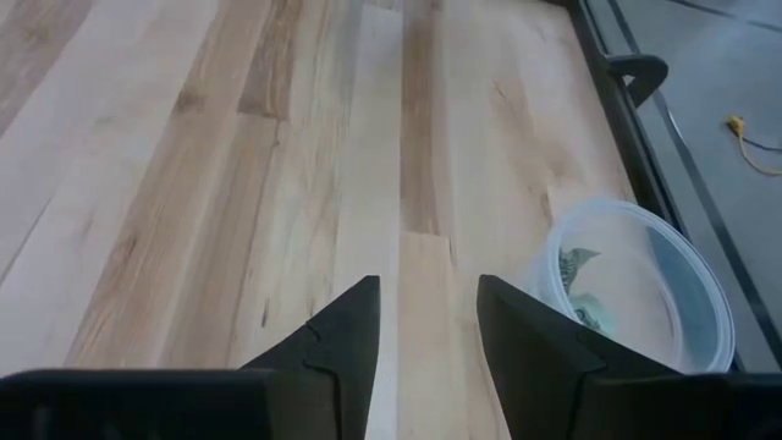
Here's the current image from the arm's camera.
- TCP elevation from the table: 14.3 centimeters.
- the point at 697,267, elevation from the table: 8.4 centimeters.
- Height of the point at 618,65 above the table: 2.4 centimeters.
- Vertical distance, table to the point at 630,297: 4.3 centimeters.
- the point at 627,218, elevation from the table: 8.1 centimeters.
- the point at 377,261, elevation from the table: 0.0 centimeters.
